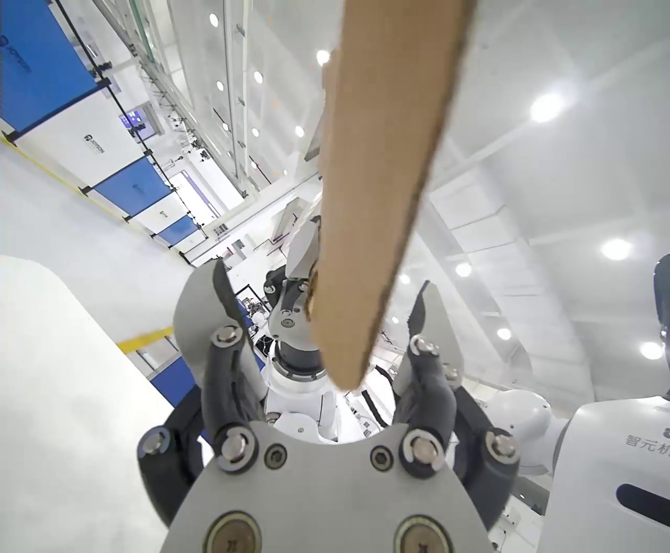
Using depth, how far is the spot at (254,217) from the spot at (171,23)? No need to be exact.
~4.4 m
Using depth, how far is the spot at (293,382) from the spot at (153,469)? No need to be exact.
~0.2 m
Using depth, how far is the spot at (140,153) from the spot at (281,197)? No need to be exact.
~3.5 m
